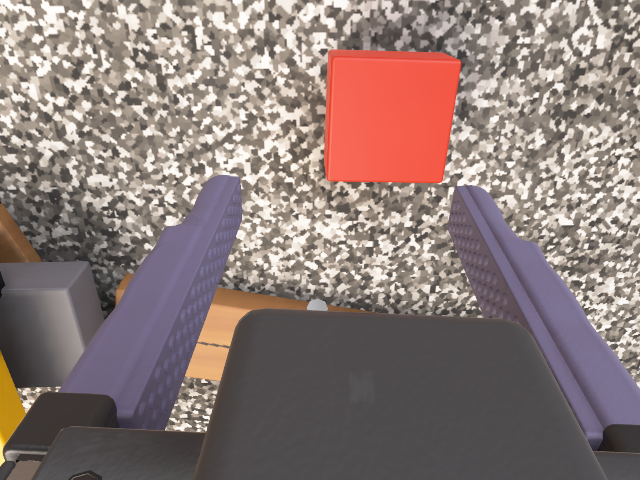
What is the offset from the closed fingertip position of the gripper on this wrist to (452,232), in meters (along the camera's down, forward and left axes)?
(0.011, -0.004, -0.036)

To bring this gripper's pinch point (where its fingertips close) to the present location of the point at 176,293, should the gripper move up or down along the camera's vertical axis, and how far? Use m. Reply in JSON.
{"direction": "down", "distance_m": 0.025}

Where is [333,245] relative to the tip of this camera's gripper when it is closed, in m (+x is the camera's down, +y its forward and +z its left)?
(0.017, 0.182, -0.001)

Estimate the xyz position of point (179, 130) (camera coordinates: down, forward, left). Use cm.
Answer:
(-7.0, 30.7, 9.0)

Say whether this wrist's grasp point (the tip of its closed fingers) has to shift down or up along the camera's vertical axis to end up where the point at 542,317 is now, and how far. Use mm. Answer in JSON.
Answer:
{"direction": "down", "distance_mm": 30}

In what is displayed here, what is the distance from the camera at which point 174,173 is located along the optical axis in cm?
32.0

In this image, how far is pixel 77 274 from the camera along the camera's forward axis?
1.005 feet

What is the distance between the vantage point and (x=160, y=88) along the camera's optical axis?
0.294 meters

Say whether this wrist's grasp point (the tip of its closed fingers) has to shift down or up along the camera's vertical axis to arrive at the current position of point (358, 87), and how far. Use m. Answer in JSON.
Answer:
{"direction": "up", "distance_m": 0.064}

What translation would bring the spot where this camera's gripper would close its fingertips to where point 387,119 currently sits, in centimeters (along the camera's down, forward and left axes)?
(-5.0, 8.4, -2.6)

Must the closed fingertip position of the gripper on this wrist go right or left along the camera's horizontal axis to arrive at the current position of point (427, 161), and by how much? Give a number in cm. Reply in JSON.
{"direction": "right", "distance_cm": 5.0}

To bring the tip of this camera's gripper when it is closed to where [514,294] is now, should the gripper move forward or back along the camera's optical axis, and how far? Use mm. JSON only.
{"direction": "back", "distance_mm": 58}

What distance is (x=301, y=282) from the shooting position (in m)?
0.363

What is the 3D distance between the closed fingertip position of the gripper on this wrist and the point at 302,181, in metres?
0.161

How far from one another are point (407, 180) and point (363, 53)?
0.072 m

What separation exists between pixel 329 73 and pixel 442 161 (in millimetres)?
77

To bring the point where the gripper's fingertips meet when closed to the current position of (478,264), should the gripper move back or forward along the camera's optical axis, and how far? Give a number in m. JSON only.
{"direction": "back", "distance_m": 0.033}

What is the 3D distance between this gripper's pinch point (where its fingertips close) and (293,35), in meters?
0.160

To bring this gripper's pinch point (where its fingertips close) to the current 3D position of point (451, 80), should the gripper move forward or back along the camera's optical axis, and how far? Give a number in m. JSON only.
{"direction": "forward", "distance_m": 0.076}

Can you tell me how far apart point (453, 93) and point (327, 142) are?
7.0 cm
